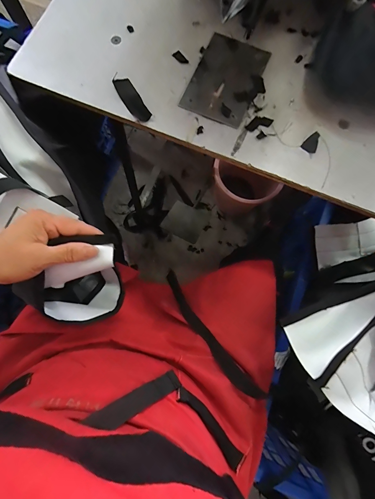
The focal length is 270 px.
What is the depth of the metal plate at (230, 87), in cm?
39.7
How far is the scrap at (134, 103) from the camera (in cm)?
38.3
